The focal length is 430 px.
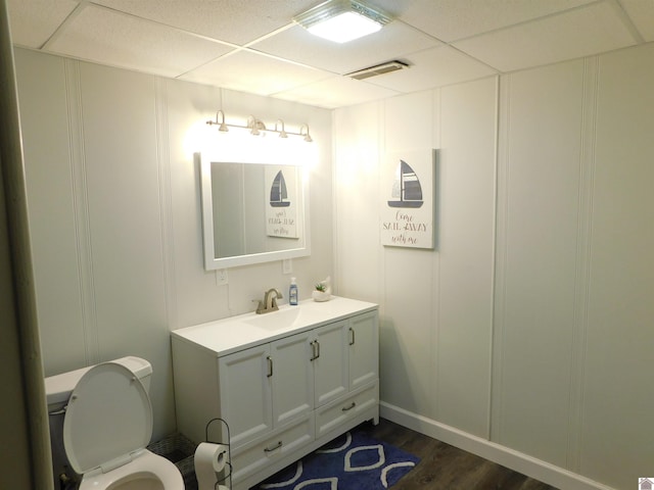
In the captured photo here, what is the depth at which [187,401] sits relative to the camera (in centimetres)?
249

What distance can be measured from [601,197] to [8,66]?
249 centimetres

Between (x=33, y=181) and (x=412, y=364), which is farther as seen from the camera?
(x=412, y=364)

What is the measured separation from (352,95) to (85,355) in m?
2.27

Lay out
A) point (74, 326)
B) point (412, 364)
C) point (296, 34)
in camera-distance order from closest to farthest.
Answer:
point (296, 34), point (74, 326), point (412, 364)

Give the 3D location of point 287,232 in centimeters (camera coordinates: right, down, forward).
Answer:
(-29, -9, 319)

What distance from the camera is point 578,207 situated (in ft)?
7.57

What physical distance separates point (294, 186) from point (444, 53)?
143cm

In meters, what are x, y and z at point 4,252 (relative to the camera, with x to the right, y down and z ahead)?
(-0.33, 0.01, 0.44)

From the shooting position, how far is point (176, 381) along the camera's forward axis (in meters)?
2.57

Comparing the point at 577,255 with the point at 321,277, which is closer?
the point at 577,255

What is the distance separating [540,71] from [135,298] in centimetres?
256

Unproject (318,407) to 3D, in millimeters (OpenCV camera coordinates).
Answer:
(-55, 1029, 2740)

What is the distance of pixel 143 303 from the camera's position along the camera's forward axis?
2451 mm

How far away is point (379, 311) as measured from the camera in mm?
3299

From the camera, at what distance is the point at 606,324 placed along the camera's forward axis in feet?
7.38

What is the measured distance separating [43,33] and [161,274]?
4.24 feet

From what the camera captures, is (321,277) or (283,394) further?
(321,277)

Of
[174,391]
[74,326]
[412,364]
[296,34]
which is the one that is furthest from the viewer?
[412,364]

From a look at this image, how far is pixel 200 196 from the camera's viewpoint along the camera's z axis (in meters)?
2.67

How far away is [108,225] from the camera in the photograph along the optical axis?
2.31 metres

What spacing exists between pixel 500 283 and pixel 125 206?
7.24ft

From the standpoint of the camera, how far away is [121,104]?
2.32m
